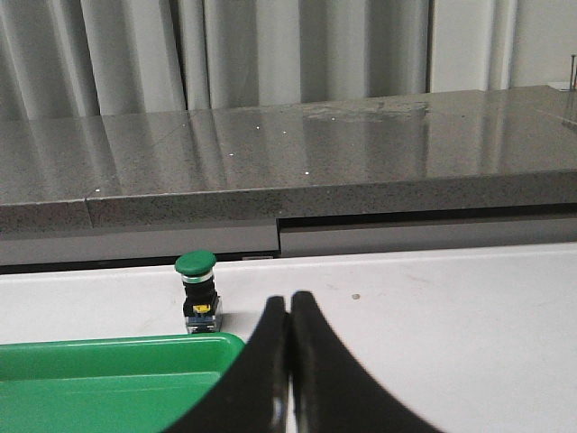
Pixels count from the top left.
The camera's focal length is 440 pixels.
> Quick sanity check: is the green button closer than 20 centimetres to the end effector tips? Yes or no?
No
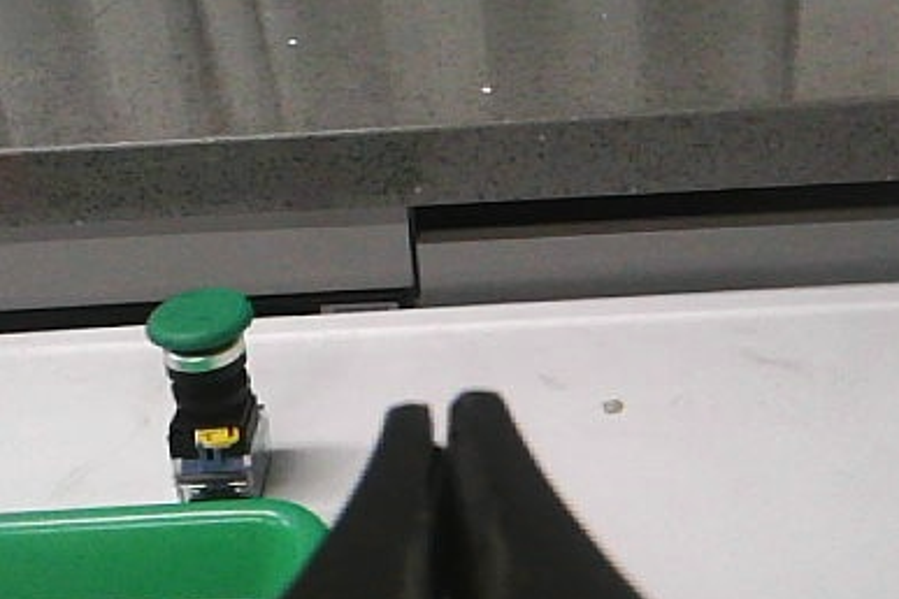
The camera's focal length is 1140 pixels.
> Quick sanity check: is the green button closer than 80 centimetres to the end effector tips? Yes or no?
Yes
